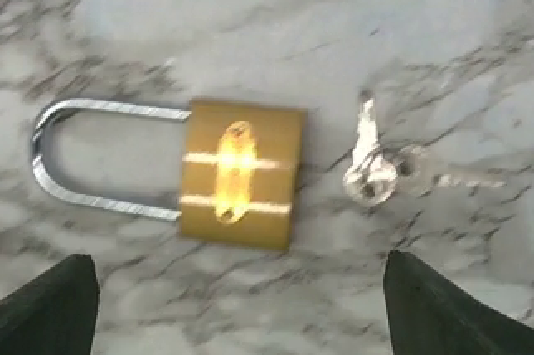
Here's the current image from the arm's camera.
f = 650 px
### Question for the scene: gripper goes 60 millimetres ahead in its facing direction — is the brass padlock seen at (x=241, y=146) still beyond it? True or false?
true

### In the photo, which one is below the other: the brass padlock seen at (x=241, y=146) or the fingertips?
the fingertips

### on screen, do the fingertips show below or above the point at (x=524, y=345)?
above

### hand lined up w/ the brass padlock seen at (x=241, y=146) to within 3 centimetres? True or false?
false

